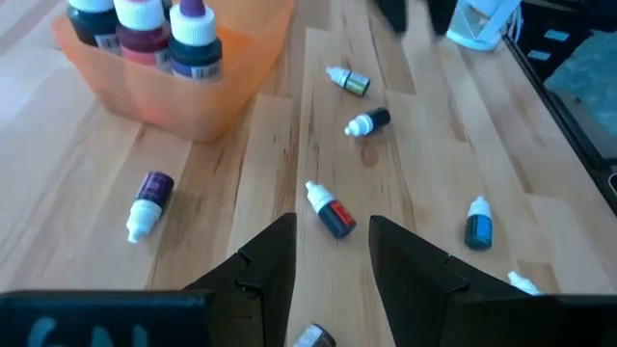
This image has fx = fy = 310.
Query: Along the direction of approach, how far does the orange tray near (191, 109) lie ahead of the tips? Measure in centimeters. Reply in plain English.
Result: The gripper's remaining advance to be level with the orange tray near (191, 109) is 13.1 centimeters.
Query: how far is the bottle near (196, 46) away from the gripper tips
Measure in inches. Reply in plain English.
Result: The straight-line distance between the gripper tips and the bottle near (196, 46) is 6.3 inches.
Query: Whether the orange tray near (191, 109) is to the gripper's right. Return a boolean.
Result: False
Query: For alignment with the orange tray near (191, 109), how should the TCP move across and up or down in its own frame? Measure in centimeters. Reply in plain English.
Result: The sideways and vertical offset from the gripper's axis to the orange tray near (191, 109) is 9.6 centimeters left and 2.4 centimeters up.
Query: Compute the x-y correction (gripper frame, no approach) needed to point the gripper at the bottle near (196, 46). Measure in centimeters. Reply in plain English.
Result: To center the bottle near (196, 46) on the tool axis, the gripper moves 8.4 centimeters left and 6.5 centimeters up.
